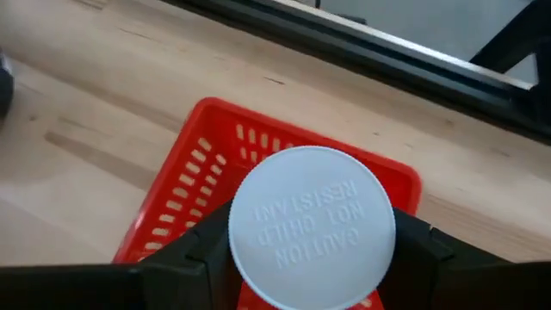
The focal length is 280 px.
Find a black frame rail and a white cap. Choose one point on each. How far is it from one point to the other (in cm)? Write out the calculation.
Black frame rail: at (463, 89), depth ≈ 18.3 cm
White cap: at (312, 228), depth ≈ 7.3 cm
Gap in the image plane ≈ 12.8 cm
Depth gap = 18.3 − 7.3 = 11.0 cm
Total distance = √(gap in the image plane² + depth gap²) = √(12.8² + 11.0²) = 16.9 cm
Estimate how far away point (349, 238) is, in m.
0.072
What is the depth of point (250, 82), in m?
0.204
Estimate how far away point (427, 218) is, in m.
0.173
